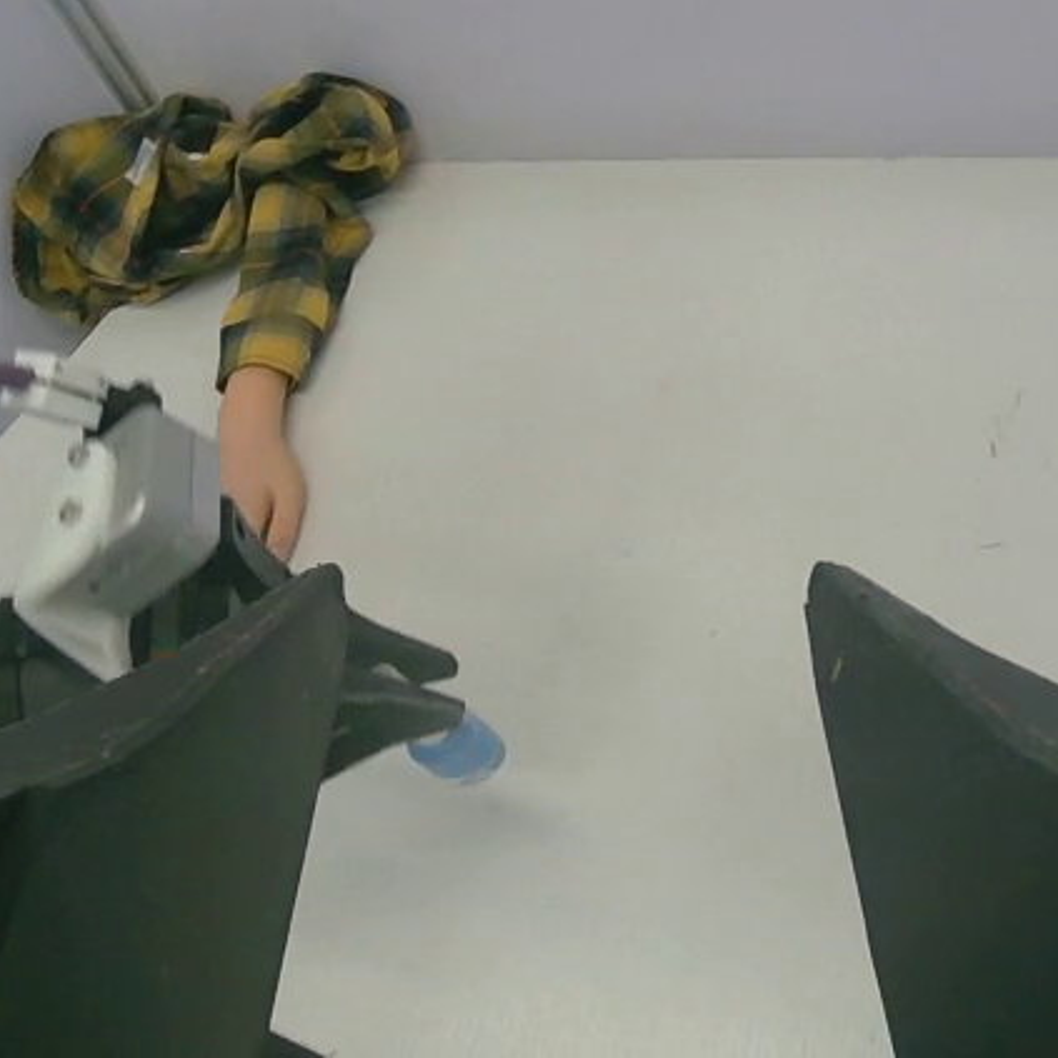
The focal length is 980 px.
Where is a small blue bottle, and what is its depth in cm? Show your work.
Position in the image: (458, 749)
Endpoints: (430, 772), (495, 735)
Apparent size = √((495 − 430)² + (772 − 735)²) = 75 px
True size ≈ 3.1 cm
Distance = focal length × true size ÷ apparent size = 980 × 3.1 ÷ 75 = 40.5 cm
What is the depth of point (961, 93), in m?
0.71
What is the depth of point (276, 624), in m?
0.12
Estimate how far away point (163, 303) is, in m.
0.93
